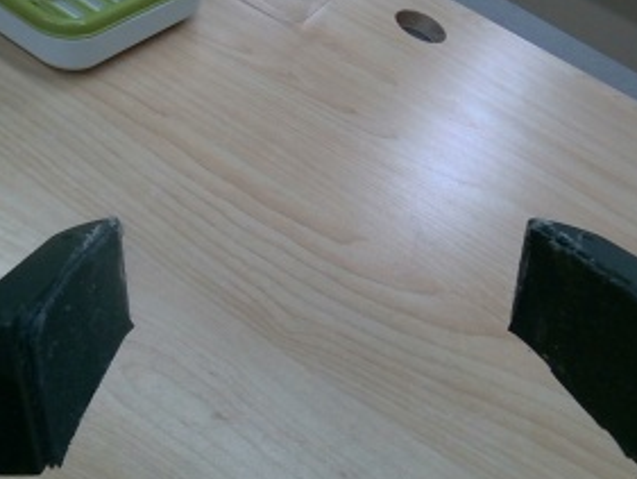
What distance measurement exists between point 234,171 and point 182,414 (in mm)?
135

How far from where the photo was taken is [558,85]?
448 millimetres

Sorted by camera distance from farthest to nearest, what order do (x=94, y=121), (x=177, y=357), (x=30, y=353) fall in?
(x=94, y=121) > (x=177, y=357) > (x=30, y=353)

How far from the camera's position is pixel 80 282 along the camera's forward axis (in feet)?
0.246

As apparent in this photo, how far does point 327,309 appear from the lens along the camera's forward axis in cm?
24.2

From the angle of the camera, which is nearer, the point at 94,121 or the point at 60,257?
the point at 60,257

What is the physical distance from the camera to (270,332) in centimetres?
22.5

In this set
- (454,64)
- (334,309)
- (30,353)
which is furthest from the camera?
(454,64)

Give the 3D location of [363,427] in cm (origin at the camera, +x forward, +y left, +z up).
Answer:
(21.4, -1.9, -8.1)

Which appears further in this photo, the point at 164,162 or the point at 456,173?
the point at 456,173

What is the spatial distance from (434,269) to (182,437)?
15.8 centimetres

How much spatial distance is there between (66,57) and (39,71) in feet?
0.077

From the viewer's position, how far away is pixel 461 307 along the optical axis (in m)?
0.268

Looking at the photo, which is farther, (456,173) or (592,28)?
(592,28)

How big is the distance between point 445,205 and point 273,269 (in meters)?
0.126

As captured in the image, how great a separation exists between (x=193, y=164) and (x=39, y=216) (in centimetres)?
8.3

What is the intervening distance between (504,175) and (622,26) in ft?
5.350

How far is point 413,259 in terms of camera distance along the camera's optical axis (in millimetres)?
277

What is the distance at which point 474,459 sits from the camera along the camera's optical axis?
221 mm

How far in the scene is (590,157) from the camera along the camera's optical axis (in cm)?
39.4

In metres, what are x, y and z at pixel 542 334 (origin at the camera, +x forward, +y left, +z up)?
(0.094, -0.042, -0.018)

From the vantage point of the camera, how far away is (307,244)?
261 millimetres

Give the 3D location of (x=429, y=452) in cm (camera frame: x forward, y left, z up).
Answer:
(21.6, -4.8, -9.2)
